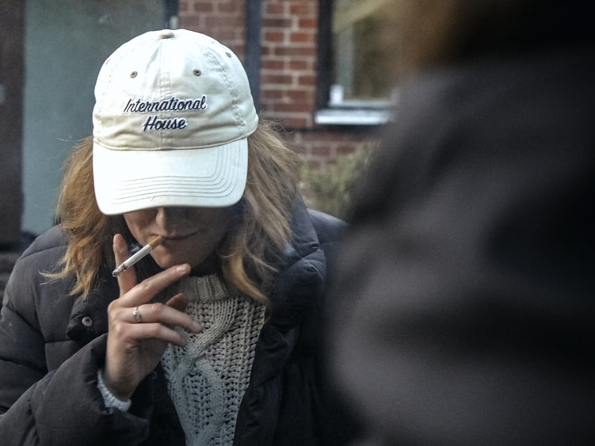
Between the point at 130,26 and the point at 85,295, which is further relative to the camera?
the point at 130,26

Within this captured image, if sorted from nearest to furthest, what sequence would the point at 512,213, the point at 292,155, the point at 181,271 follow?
the point at 512,213
the point at 181,271
the point at 292,155

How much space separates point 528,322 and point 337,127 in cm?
630

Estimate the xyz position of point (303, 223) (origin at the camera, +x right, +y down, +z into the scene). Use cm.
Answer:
(1, 0, 205)

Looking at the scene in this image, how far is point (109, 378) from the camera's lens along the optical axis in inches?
70.7

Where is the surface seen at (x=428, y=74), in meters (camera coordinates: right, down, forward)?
(0.09, -0.10, 0.74)

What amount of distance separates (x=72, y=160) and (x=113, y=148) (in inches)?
8.9

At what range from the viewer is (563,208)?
68 centimetres

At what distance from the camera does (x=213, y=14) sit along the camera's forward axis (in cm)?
680

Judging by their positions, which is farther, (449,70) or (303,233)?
(303,233)

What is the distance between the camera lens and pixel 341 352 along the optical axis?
0.77m

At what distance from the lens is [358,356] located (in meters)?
0.75

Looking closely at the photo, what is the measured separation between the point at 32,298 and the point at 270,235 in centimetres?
45

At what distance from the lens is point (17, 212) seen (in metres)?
7.30

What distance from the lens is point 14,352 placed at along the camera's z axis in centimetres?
198

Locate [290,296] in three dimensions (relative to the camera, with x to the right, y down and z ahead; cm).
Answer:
(-1, 13, 192)

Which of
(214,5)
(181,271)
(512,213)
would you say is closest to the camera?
(512,213)

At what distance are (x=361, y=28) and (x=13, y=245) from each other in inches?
107

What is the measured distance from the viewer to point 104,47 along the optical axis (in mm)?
7274

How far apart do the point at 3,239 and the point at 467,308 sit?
6.84m

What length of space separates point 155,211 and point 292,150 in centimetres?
37

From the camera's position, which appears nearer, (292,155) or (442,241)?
(442,241)

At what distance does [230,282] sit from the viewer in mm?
1976
